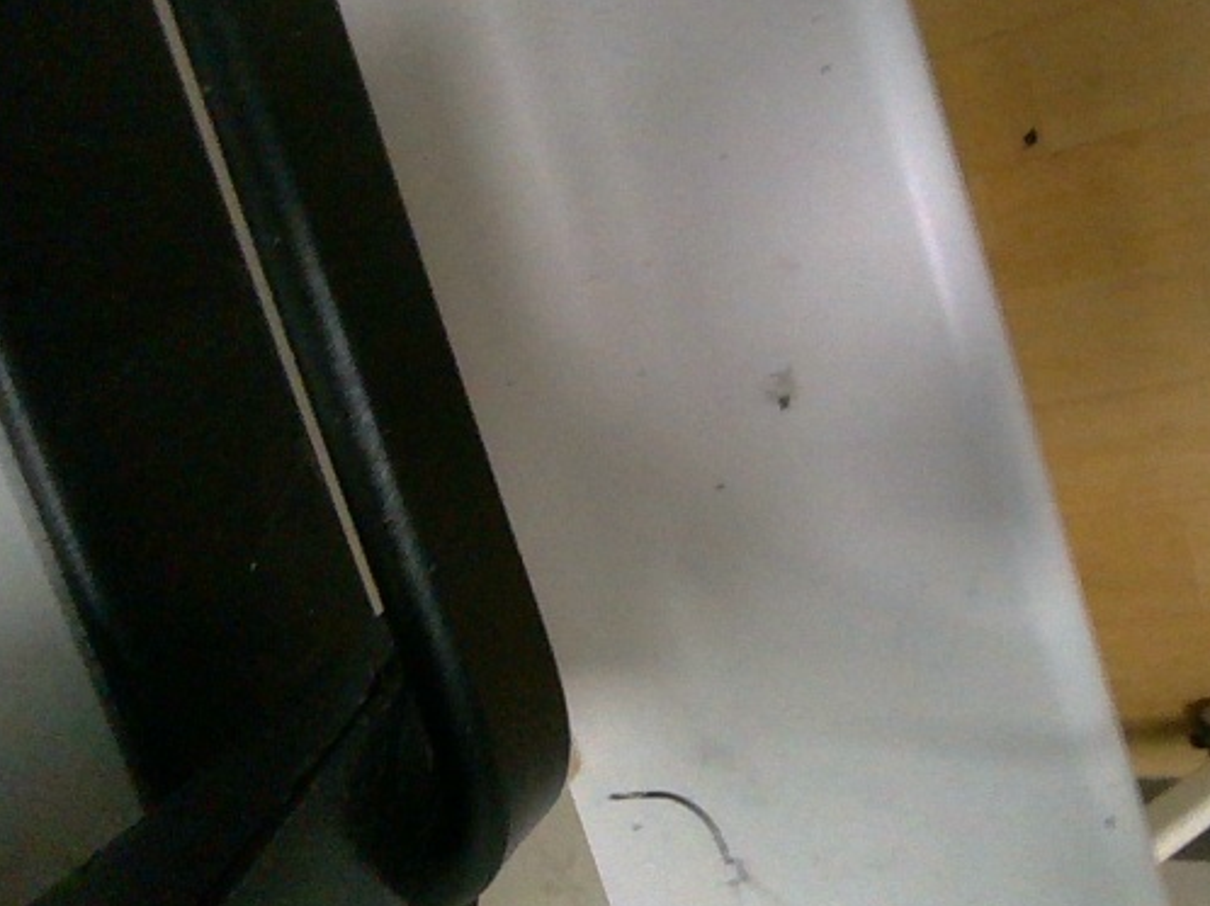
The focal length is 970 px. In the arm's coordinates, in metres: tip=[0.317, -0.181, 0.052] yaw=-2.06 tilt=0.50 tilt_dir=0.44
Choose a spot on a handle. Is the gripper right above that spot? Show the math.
Handle: at (438, 729)
Spot straight below the gripper: (1138, 182)
Error right in the image ≈ -0.024 m
Error up in the image ≈ -0.007 m
Image right, in the arm's axes = (cos(yaw), sin(yaw)) = (cos(-2.06), sin(-2.06)) = (-0.470, -0.883)
Image up, in the arm's axes = (-sin(yaw), cos(yaw)) = (0.883, -0.470)
Move = error right × image right + error up × image up = -0.024 × (-0.470, -0.883) + (-0.007) × (0.883, -0.470) = (0.005, 0.024) m
Goal = tip + move = (0.317, -0.181) + (0.005, 0.024) = (0.322, -0.157) m
Length of the move = √(0.005² + 0.024²) = 0.025 m
Lined up (within 0.02 m)? 0.025 ≥ 0.02, so no
